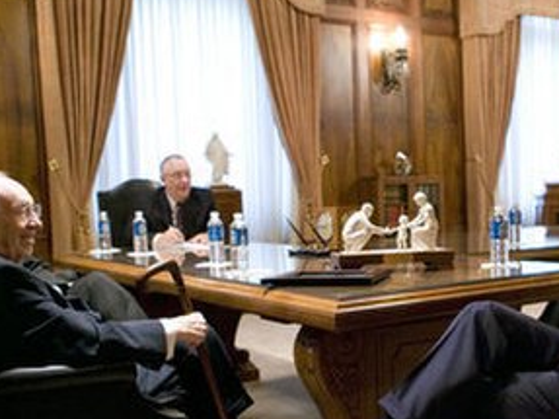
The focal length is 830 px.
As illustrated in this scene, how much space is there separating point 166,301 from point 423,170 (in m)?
4.45

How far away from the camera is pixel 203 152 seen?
6.42m

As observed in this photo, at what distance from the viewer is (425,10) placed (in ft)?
24.8

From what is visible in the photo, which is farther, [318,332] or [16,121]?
[16,121]

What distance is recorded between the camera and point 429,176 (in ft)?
24.7

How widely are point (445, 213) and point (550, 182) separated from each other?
1354 mm

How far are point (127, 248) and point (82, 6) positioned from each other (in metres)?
2.33

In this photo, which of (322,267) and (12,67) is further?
(12,67)

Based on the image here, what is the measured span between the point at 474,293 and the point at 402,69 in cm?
521

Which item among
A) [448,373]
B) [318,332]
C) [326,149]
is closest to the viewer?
[448,373]

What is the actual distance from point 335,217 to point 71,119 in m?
2.30

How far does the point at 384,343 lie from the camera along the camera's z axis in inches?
90.8

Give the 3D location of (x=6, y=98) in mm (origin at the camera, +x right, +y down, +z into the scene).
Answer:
(-1834, -743, 5988)

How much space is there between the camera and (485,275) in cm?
240

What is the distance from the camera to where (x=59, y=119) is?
5.88m

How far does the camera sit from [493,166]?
7.69 meters

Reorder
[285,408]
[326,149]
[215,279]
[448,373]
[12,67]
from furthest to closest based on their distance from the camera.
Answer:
[326,149] > [12,67] > [285,408] > [215,279] > [448,373]

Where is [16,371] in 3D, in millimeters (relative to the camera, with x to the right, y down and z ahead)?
(-582, 364, 1915)

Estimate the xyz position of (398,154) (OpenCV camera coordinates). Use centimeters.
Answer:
(104, -48, 721)

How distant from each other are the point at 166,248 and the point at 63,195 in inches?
94.8

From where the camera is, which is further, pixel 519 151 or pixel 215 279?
pixel 519 151

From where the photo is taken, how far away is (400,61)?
284 inches

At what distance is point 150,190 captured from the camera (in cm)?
467
